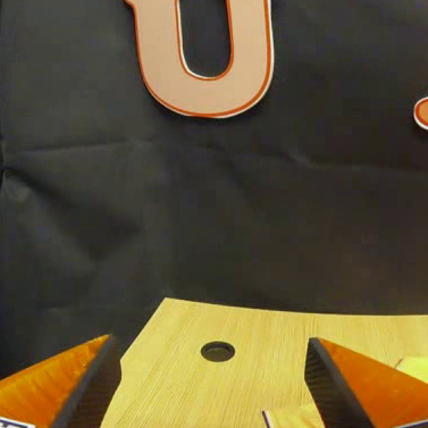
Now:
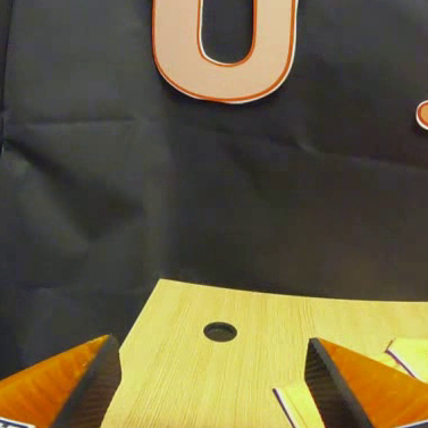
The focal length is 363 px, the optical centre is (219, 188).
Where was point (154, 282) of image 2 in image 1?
[159, 300]
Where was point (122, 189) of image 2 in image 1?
[120, 210]
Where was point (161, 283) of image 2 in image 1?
[165, 301]
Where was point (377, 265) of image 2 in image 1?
[388, 278]
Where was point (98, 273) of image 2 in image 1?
[105, 292]
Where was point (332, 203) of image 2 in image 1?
[333, 215]
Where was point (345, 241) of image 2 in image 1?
[351, 254]
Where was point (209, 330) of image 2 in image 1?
[208, 350]
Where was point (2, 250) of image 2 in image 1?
[11, 272]
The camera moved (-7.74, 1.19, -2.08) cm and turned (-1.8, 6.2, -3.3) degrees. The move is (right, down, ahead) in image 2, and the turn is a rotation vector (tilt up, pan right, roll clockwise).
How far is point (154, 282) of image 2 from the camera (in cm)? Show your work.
In image 1: (159, 300)
Lens distortion: too large to triangulate
Estimated depth ~ 72.3 cm
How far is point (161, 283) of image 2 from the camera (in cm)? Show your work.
In image 1: (165, 301)
Lens distortion: too large to triangulate
Estimated depth ~ 70.4 cm
